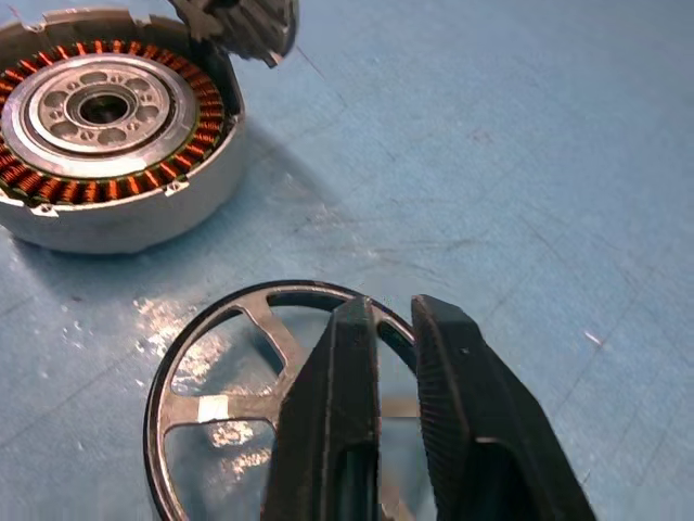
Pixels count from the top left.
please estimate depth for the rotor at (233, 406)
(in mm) 116 millimeters
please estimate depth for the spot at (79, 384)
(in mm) 123 millimeters
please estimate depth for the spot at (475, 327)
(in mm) 81 millimeters
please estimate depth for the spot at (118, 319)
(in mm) 134 millimeters
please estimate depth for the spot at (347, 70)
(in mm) 212 millimeters
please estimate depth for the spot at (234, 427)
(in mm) 128 millimeters
